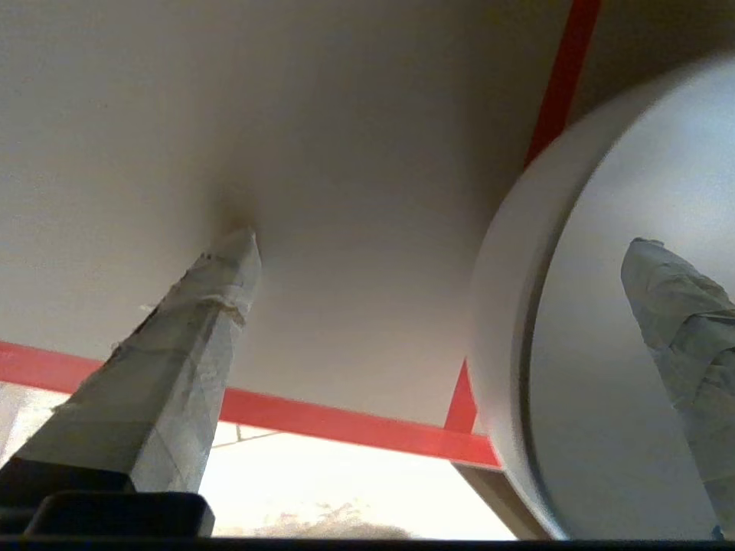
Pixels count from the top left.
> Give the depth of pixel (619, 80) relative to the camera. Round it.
14 centimeters
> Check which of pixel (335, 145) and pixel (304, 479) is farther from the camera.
pixel (304, 479)
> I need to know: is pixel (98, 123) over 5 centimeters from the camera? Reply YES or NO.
YES
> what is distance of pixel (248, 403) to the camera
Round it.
13 centimeters
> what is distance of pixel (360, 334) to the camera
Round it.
14 centimeters
